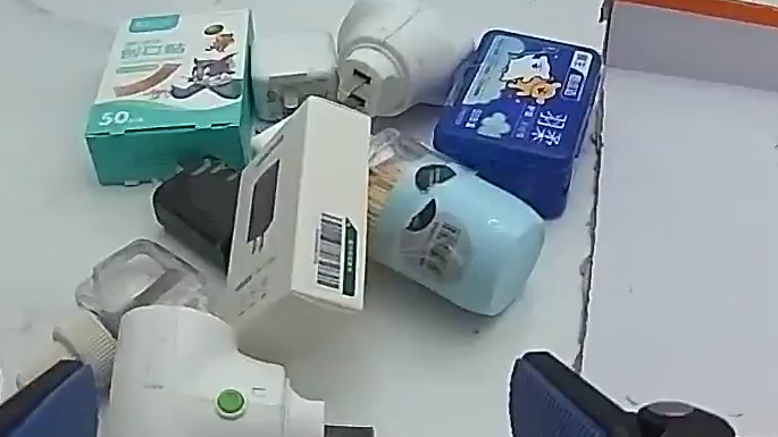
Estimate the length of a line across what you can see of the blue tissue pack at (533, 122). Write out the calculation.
Actual size ~ 5.9 cm
Endpoints: (449, 98), (584, 137)
Size in the image = sqrt((584 - 449)**2 + (137 - 98)**2) = 141 px
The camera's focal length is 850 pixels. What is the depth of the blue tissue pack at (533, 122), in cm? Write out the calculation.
Depth = focal length * actual size / size in the image = 850 * 5.9 / 141 = 35.6 cm
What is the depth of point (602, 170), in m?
0.352
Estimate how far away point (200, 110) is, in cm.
36.1
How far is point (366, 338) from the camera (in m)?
0.299
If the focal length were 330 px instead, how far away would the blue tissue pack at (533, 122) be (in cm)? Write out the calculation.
Depth = focal length * actual size / size in the image = 330 * 5.9 / 141 = 13.8 cm
